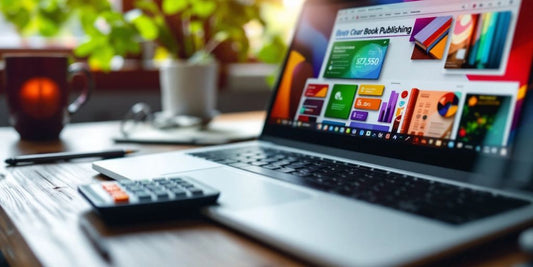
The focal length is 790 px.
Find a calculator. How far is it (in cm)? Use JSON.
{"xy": [148, 196], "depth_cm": 53.7}
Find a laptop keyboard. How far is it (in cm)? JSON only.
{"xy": [370, 185], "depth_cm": 58.3}
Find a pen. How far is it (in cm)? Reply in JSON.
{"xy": [66, 156], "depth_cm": 76.1}
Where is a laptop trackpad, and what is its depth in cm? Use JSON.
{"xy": [246, 188], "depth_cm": 58.8}
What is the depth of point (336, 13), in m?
0.774
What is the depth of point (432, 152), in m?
0.626
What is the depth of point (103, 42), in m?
1.011
